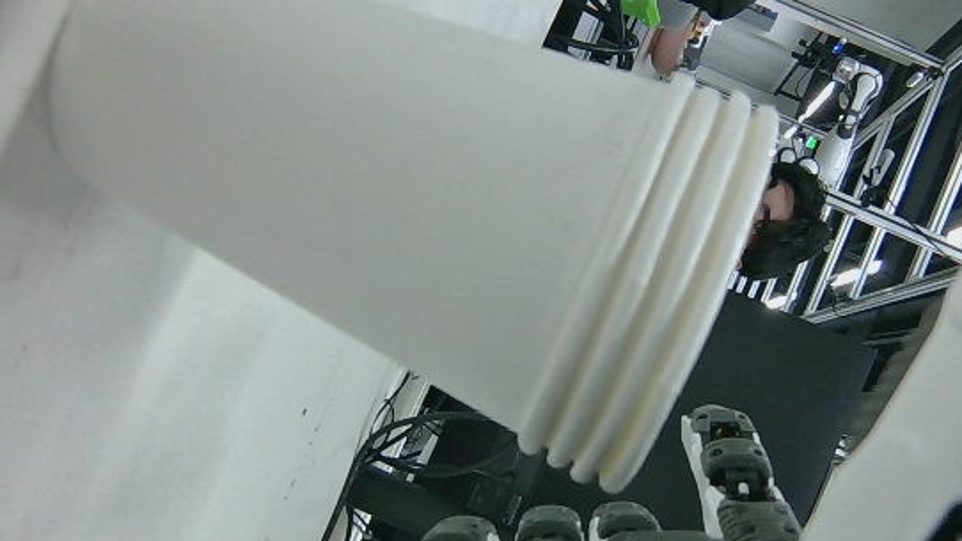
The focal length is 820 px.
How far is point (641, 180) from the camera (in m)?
0.131
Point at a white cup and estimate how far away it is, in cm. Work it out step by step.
Pixel: (471, 197)
Endpoints: (55, 51), (715, 309)
Apparent size = sqrt((715 - 55)^2 + (309 - 51)^2) = 709 px
True size ≈ 12.5 cm
Depth = focal length * true size / apparent size = 820 * 12.5 / 709 = 14.5 cm
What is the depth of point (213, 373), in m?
0.267
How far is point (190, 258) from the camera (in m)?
0.223
